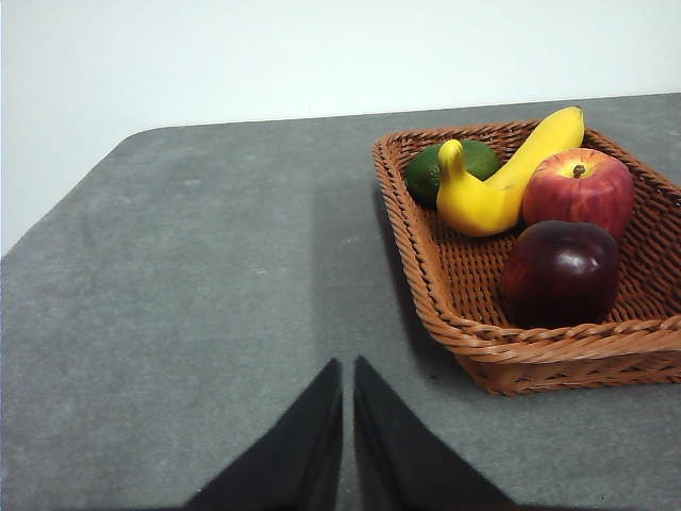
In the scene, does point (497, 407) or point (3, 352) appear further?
point (3, 352)

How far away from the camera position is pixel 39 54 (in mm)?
639

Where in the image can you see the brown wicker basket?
(447, 289)

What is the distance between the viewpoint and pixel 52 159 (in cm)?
71.1

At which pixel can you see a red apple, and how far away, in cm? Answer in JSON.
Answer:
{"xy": [577, 191], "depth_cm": 30.8}

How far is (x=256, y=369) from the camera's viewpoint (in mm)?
287

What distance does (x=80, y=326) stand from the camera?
32.8 centimetres

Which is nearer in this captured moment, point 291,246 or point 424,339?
point 424,339

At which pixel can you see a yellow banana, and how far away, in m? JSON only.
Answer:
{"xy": [505, 181], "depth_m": 0.361}

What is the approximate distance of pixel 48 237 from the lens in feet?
1.42

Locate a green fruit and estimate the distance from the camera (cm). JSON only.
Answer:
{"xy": [425, 177], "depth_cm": 39.9}

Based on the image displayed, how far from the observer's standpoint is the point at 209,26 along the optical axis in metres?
0.64

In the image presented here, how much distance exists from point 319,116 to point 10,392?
0.54m

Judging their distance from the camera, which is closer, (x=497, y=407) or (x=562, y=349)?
(x=562, y=349)

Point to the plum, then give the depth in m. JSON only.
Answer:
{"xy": [561, 272], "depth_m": 0.252}

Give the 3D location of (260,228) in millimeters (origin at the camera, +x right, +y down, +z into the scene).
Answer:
(-79, -25, 432)

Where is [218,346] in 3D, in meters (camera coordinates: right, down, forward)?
(-0.082, 0.057, 0.305)

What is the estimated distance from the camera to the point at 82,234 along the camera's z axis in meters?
0.44

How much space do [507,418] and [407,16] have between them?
22.36 inches

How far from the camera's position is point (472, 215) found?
1.090ft

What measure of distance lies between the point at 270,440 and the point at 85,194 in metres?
0.51

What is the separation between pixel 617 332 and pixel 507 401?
7.2 cm
